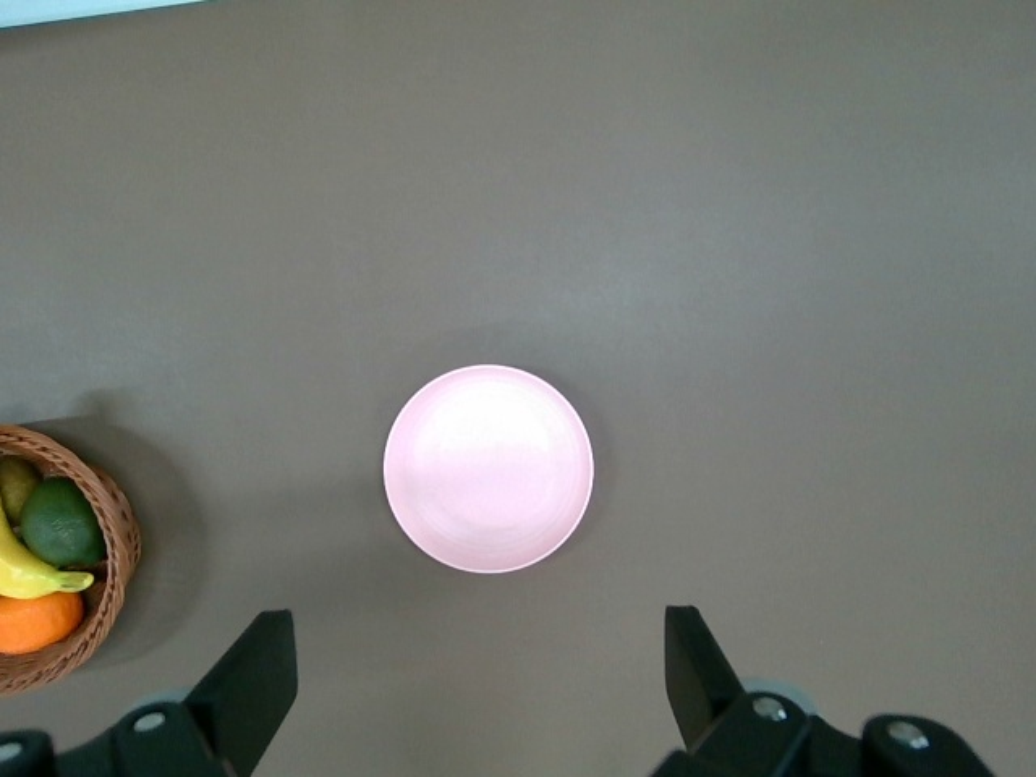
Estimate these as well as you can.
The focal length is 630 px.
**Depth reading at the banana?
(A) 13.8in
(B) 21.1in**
(B)

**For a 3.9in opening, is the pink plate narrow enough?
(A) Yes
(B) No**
(B)

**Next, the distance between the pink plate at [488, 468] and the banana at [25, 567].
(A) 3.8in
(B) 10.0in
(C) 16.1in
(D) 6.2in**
(C)

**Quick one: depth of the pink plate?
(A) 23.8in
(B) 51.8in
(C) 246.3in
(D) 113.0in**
(A)

